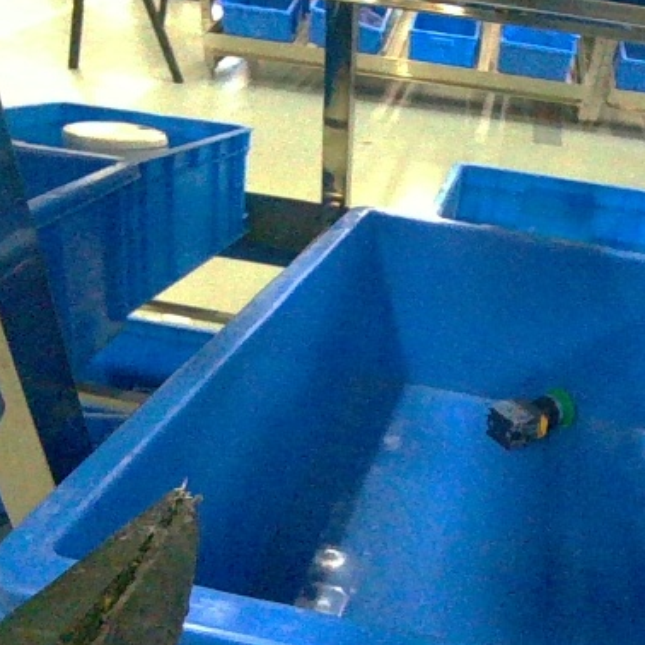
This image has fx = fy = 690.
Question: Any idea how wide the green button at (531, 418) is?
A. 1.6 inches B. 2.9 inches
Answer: A.

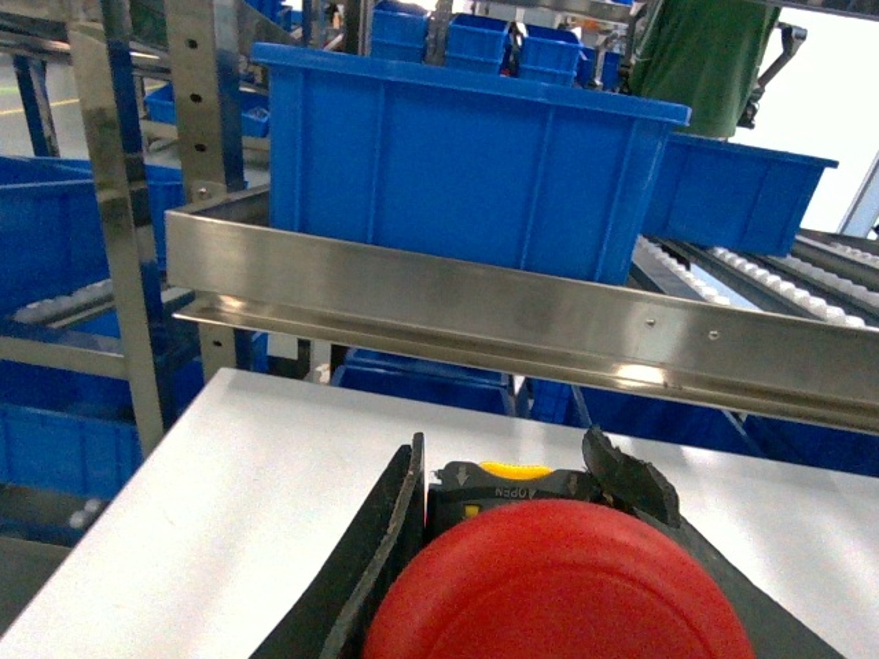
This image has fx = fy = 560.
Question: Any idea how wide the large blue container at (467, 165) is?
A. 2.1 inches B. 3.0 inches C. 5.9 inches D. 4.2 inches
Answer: C.

